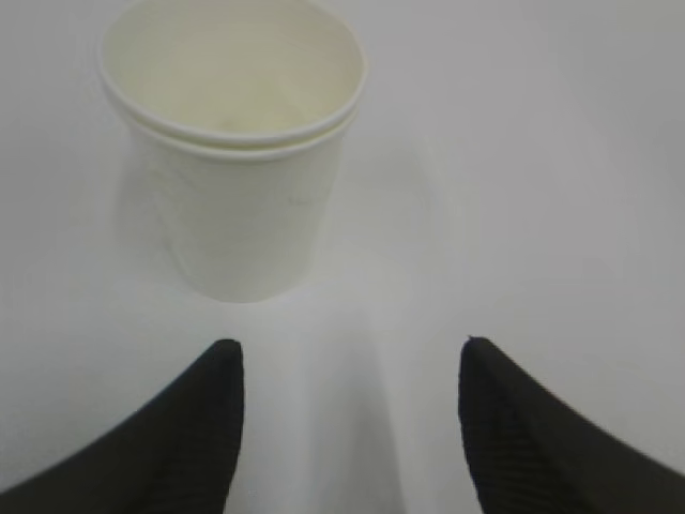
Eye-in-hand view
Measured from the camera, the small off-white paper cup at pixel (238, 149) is 0.129 m away.
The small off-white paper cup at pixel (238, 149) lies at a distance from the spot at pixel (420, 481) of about 0.113 m.
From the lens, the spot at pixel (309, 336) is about 0.189 m away.
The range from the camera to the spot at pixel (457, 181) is 0.251 m.
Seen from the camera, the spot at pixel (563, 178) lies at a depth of 0.262 m.
